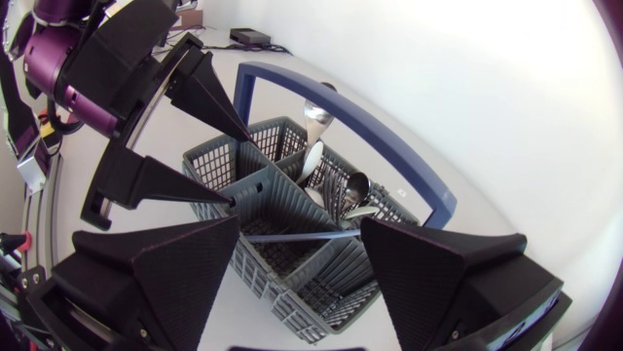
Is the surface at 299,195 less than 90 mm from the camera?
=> no
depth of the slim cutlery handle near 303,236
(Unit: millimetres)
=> 193 mm from the camera.
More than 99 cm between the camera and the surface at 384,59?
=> no
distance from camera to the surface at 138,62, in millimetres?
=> Its depth is about 68 mm.
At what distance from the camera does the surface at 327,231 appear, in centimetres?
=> About 19.5 cm.
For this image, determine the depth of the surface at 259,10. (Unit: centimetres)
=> Around 100.9 cm.
